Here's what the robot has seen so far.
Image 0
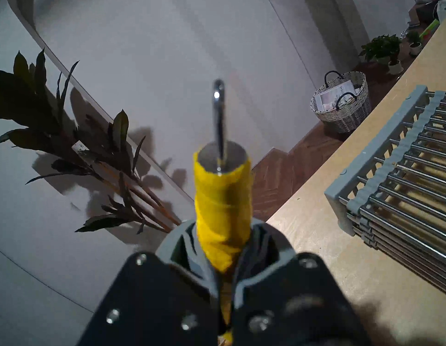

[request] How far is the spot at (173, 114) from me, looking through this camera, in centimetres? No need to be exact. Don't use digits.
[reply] One hundred fifty-two centimetres.
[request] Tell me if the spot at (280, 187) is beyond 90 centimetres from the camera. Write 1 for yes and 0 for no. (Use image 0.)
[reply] 1
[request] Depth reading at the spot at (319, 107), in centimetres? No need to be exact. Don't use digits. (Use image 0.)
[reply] One hundred thirty-five centimetres.
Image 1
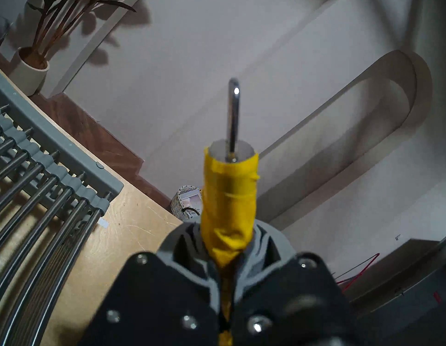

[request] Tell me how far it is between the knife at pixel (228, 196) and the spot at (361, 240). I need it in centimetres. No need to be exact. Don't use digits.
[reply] Two hundred seventy-four centimetres.
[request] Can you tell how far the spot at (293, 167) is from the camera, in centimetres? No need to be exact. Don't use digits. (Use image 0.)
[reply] One hundred fifty-eight centimetres.
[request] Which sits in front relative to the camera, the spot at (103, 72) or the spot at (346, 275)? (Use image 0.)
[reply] The spot at (346, 275).
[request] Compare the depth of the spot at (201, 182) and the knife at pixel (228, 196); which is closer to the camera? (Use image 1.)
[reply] The knife at pixel (228, 196).
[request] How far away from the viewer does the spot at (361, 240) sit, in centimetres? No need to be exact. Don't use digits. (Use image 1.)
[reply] Two hundred twenty-seven centimetres.
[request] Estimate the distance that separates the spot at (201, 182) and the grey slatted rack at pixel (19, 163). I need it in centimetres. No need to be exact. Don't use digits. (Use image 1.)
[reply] One hundred fifty-eight centimetres.
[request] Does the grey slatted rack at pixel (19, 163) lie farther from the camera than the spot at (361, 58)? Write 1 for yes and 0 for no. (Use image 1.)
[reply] 0
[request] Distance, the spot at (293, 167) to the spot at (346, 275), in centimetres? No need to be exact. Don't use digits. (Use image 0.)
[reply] One hundred thirty-eight centimetres.
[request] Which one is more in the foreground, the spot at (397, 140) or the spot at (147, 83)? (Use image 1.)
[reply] The spot at (147, 83).
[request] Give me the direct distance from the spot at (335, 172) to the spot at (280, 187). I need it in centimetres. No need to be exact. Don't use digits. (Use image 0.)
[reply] One hundred eighteen centimetres.
